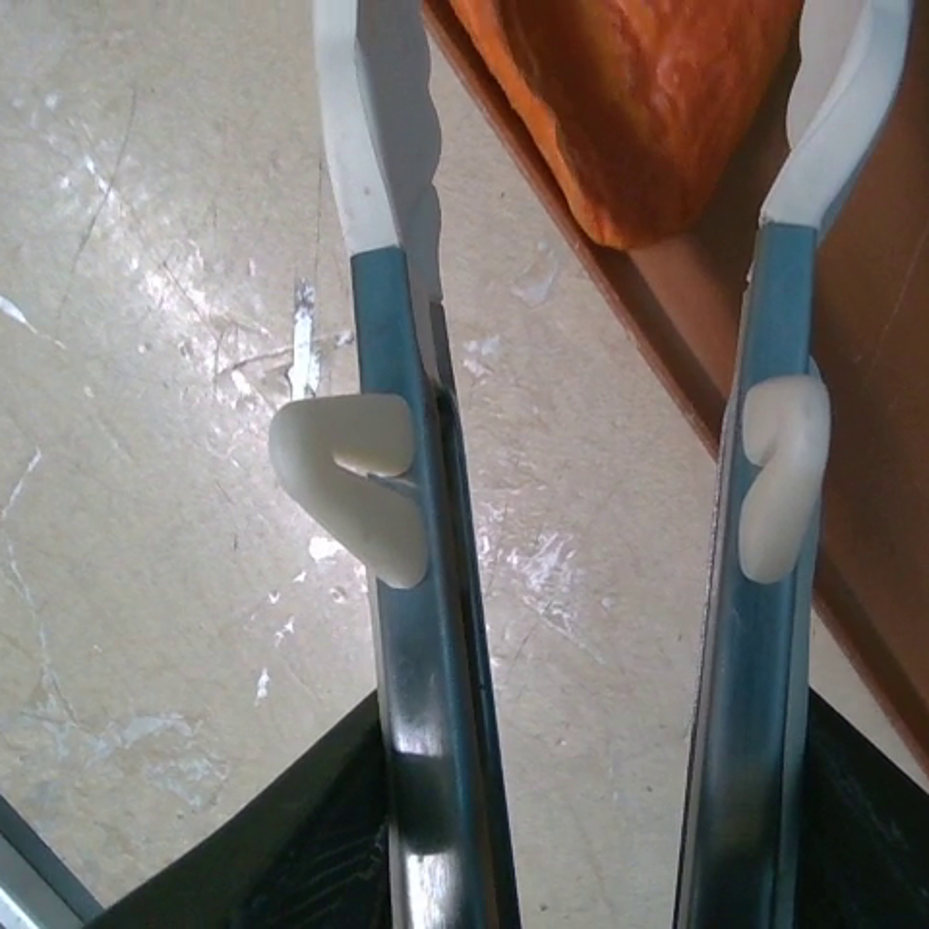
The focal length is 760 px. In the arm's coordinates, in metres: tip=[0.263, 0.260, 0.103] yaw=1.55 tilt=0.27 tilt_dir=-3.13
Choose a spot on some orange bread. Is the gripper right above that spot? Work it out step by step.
Orange bread: at (637, 95)
Spot straight below the gripper: (595, 509)
Gap right in the image ≈ 0.009 m
Gap up in the image ≈ 0.086 m
Image right, in the arm's axes = (cos(yaw), sin(yaw)) = (cos(1.55), sin(1.55)) = (0.021, 1.000)
Image up, in the arm's axes = (-sin(yaw), cos(yaw)) = (-1.000, 0.021)
Move = gap right × image right + gap up × image up = 0.009 × (0.021, 1.000) + 0.086 × (-1.000, 0.021) = (-0.086, 0.011) m
Target = tip + move = (0.263, 0.260) + (-0.086, 0.011) = (0.177, 0.271) m
Distance to move = √((-0.086)² + 0.011²) = 0.087 m
Lined up (within 0.02 m)? 0.087 ≥ 0.02, so no
